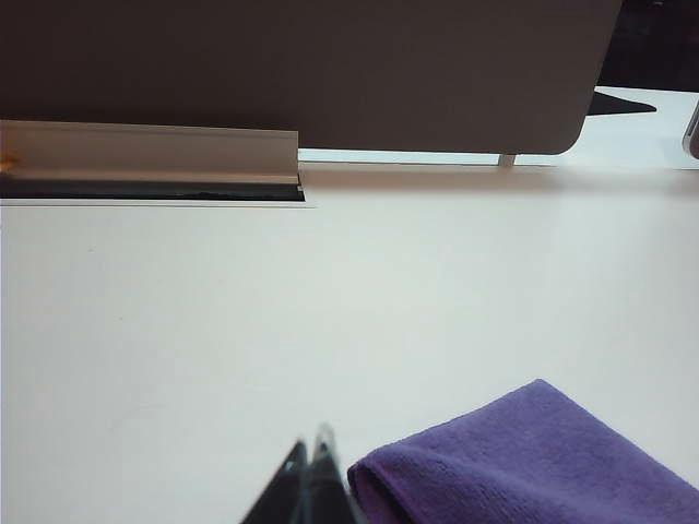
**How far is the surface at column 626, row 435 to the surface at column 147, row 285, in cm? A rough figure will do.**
Best guess: 36 centimetres.

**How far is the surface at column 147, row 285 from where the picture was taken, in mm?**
399 millimetres, roughly.

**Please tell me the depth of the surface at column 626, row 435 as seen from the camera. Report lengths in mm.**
Looks like 303 millimetres.

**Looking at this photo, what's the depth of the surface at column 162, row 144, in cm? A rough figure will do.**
Around 60 centimetres.

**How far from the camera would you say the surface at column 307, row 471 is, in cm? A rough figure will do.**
It's 26 centimetres away.

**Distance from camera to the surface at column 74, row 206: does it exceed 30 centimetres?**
yes

